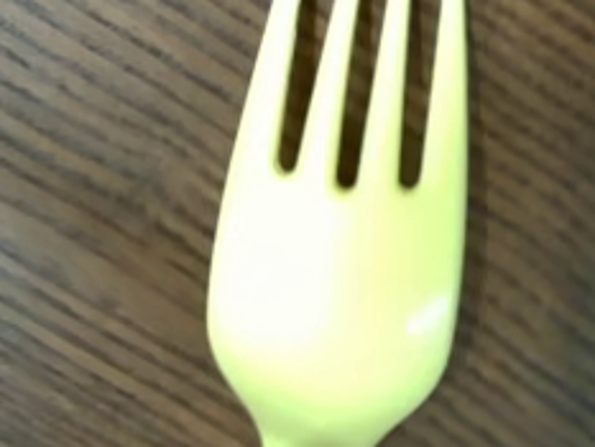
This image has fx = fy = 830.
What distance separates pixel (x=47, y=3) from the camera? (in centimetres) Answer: 9.0 centimetres.
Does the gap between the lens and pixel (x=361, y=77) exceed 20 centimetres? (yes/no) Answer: No.
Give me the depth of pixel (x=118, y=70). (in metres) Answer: 0.092 metres.
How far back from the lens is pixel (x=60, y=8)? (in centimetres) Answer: 9.1 centimetres.
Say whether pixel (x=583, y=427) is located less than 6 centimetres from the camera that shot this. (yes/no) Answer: No.
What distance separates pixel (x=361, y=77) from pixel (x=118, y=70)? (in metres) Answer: 0.027 metres.
